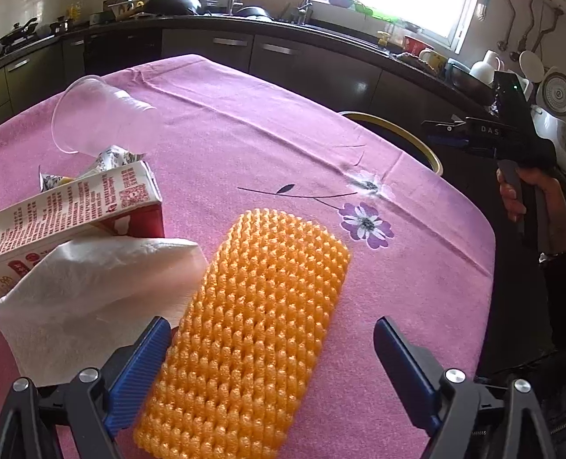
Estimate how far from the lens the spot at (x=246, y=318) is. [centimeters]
about 10.7 centimeters

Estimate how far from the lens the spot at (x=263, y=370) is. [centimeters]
about 9.3 centimeters

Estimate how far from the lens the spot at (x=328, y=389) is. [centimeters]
about 11.6 centimeters

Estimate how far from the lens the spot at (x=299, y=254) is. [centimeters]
about 13.7 centimeters

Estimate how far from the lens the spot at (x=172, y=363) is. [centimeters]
about 8.9 centimeters

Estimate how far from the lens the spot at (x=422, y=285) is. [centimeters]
about 17.6 centimeters

